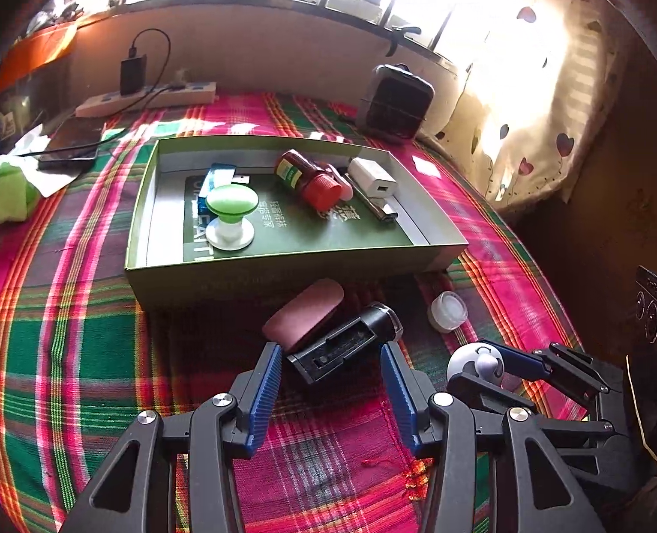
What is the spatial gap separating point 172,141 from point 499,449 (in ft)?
0.917

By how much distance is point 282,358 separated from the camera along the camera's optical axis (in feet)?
0.406

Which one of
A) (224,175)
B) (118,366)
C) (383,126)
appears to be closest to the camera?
(118,366)

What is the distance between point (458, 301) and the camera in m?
0.182

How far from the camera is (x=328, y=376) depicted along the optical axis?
0.116 m

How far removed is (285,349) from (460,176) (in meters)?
0.485

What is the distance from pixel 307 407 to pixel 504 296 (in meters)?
0.235

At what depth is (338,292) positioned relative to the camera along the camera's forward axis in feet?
0.474

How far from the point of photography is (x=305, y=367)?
0.376ft

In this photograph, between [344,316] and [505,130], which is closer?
[344,316]

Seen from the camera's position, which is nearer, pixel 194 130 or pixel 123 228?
pixel 123 228

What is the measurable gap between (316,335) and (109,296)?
129 mm

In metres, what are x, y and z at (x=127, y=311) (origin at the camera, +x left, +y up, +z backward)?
(0.115, -0.024, -0.117)

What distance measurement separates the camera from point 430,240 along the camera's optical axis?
0.243m

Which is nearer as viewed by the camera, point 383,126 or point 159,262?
point 159,262

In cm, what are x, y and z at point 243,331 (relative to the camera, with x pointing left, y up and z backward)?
(4.6, -3.5, -13.6)

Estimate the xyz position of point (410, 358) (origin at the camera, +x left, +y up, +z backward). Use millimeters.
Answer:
(-53, -59, -157)

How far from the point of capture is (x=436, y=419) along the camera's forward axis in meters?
0.068

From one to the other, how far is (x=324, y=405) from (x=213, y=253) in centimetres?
11.3

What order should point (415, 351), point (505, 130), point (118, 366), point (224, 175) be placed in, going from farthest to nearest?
point (505, 130) → point (224, 175) → point (415, 351) → point (118, 366)

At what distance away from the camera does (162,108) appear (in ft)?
0.973

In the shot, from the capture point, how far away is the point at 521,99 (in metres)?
0.422

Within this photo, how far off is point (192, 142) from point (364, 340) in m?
0.209
